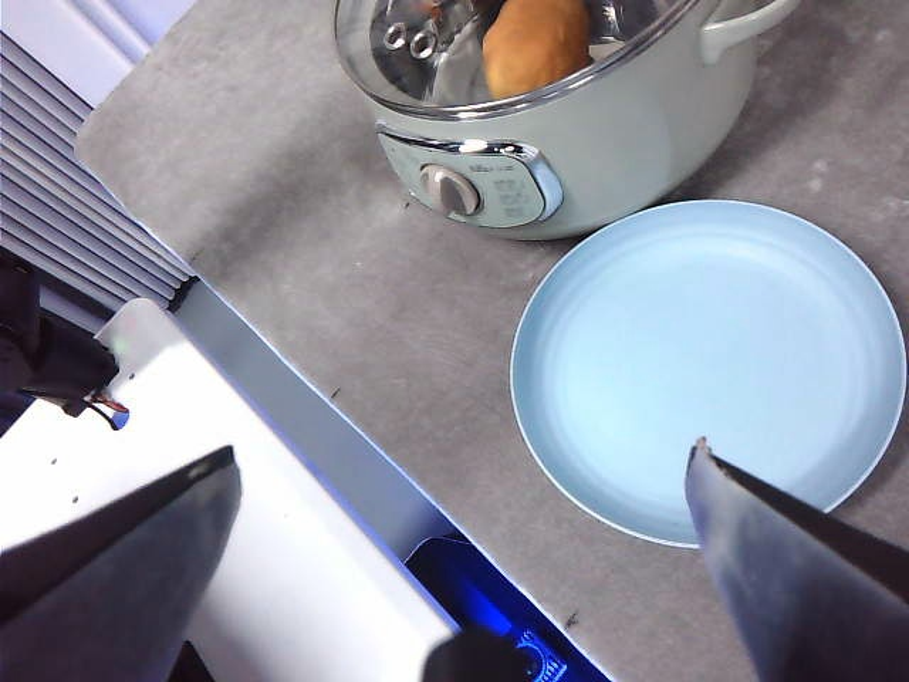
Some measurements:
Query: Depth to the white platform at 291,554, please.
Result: 41.9 cm
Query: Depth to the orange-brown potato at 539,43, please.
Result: 38.2 cm
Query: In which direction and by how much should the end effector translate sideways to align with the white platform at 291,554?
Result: left: 11.3 cm
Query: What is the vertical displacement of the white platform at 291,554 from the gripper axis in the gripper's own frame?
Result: down: 21.0 cm
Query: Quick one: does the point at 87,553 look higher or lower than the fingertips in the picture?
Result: lower
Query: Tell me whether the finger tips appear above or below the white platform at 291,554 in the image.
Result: above
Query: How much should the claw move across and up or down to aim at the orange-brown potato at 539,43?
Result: right: 4.4 cm, then up: 9.8 cm
